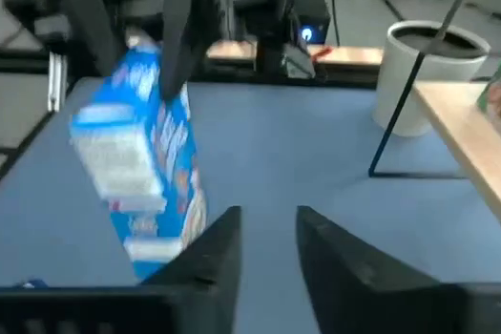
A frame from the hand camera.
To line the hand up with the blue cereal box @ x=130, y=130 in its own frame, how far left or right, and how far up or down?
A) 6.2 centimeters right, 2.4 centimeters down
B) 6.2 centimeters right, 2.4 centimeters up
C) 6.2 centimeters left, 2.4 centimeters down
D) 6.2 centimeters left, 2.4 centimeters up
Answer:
D
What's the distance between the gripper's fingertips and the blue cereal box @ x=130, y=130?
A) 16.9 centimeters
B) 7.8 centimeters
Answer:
B
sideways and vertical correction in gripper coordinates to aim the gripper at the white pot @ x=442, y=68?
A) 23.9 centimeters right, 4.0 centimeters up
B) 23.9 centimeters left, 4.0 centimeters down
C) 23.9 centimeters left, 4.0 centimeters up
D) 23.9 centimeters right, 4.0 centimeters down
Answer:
A
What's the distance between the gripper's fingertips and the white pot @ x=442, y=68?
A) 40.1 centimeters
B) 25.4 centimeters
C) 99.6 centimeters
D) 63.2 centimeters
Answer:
A
